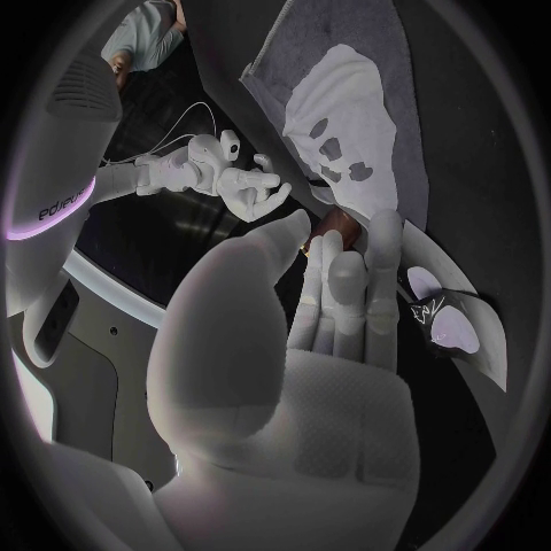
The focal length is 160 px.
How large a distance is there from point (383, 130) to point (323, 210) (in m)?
0.411

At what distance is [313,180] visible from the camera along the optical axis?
0.322m

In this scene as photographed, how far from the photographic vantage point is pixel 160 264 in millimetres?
1154

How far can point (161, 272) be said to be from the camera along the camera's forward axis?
119.3cm

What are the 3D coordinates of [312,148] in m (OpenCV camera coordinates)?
(0.060, -0.174, 0.224)

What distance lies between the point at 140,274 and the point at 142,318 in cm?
32.0

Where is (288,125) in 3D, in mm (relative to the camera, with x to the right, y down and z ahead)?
(20, -207, 216)

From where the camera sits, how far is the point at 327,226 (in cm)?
32.3

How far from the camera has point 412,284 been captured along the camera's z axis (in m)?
0.223

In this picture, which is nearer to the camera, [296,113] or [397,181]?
[397,181]

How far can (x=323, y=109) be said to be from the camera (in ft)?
0.454

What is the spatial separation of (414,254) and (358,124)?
0.528 feet

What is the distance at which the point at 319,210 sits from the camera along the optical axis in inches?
20.73

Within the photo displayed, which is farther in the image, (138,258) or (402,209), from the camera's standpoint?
(138,258)

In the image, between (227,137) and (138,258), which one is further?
(138,258)

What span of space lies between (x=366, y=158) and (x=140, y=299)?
1745 millimetres

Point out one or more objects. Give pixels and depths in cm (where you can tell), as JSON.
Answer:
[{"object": "mask", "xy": [344, 127], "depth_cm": 13.6}, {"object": "mat", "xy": [294, 52]}]

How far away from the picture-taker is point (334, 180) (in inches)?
9.64
